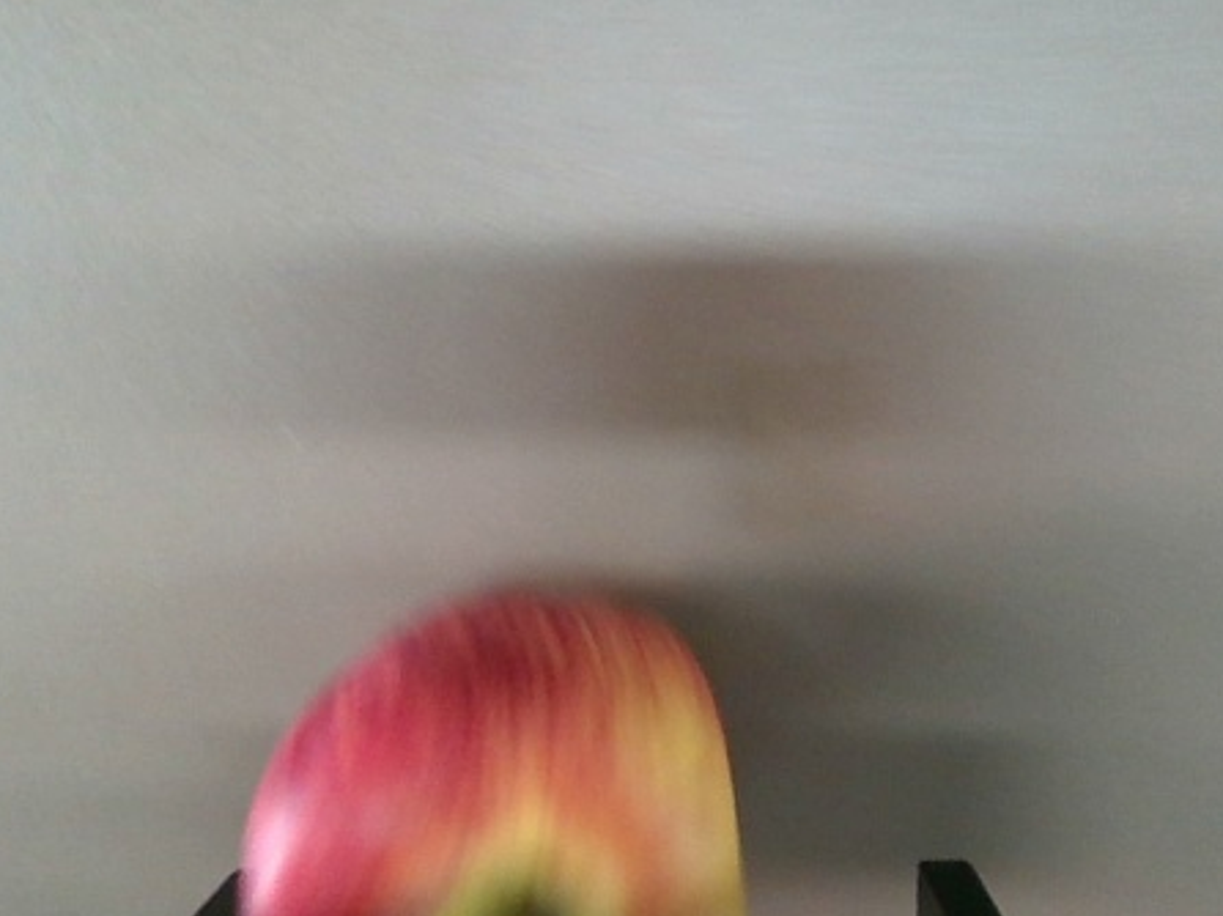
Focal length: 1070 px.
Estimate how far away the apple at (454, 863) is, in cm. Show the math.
True size ≈ 6.3 cm
Opposite edges: (245, 863), (739, 863)
Apparent size = 739 - 245 = 494 px
Distance = focal length * true size / apparent size = 1070 * 6.3 / 494 = 13.6 cm
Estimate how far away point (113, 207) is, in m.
0.172
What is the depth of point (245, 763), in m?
0.197
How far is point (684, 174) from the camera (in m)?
0.164
